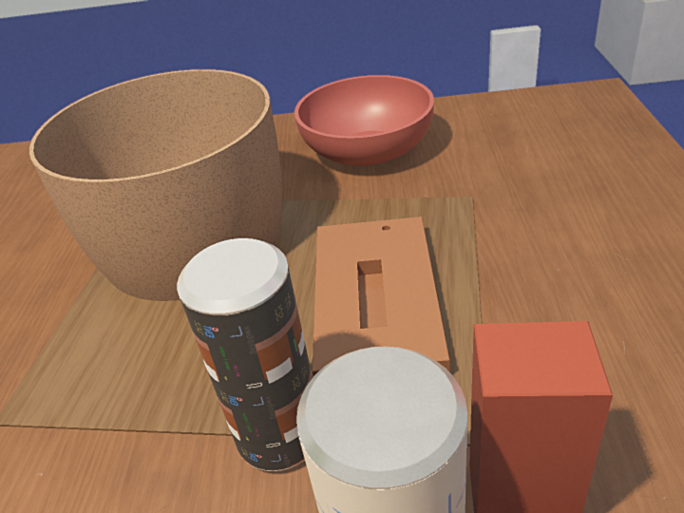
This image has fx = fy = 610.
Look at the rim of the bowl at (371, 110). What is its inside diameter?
13 cm

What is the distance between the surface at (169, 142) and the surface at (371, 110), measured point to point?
22 cm

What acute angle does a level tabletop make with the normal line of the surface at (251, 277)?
90 degrees

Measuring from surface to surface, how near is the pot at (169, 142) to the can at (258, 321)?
11 cm

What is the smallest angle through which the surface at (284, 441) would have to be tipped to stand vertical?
0 degrees

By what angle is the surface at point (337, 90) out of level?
84 degrees

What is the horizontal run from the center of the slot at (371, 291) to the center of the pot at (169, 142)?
19 cm

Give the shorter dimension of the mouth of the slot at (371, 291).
2 cm

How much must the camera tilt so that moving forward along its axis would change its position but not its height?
39 degrees

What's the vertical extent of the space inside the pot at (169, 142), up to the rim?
11 cm

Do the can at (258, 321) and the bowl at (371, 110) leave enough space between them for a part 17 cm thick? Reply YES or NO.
YES

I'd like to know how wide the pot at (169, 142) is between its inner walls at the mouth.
18 cm

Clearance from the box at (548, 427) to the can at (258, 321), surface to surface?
9 cm

